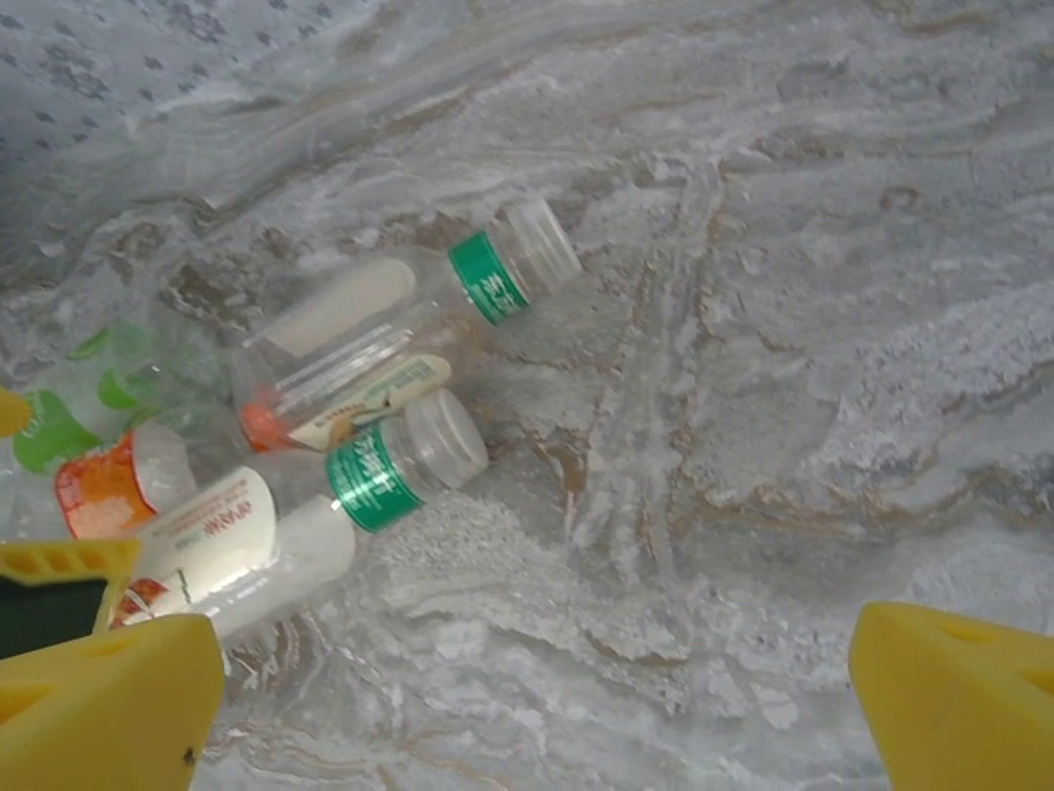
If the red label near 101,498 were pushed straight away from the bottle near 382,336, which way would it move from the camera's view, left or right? Left.
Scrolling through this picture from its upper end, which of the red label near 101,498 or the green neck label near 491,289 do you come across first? The green neck label.
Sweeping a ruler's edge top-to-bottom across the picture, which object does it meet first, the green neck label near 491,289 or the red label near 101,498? The green neck label.
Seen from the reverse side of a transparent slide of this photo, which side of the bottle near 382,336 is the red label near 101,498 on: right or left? Right.
